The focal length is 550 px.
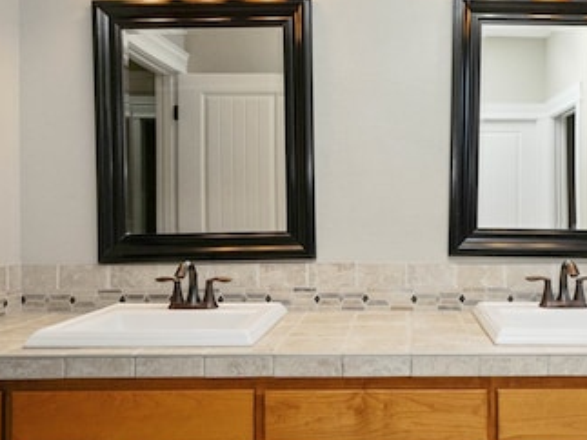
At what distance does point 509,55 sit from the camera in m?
1.87

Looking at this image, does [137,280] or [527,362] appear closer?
[527,362]

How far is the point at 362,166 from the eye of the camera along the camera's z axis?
2001 mm

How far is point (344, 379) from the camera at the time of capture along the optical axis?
1.47 meters

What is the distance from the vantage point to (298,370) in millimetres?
1481

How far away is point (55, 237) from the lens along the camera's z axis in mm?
2226

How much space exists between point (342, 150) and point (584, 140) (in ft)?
2.87

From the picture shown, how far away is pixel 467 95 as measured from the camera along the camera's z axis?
189 centimetres

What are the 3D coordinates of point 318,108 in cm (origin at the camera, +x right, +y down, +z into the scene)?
(10, -41, 202)

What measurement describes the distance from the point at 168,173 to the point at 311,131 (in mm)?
540

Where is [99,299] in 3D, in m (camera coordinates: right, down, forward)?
(-0.67, 0.28, 2.18)

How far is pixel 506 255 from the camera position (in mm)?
1889

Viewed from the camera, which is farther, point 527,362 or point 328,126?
point 328,126

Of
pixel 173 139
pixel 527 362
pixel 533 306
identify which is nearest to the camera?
pixel 527 362

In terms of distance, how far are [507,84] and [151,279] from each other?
4.79 feet

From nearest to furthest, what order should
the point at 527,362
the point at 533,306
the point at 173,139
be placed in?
1. the point at 527,362
2. the point at 533,306
3. the point at 173,139

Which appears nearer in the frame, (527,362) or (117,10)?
(527,362)

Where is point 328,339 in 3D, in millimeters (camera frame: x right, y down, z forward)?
(108, 342, 1617)

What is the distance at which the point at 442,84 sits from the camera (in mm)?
1924

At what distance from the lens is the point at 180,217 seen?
212cm

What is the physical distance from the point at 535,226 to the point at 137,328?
4.47 ft

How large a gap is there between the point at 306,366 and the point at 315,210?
70 cm

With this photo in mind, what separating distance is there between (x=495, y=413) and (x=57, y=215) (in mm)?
1677
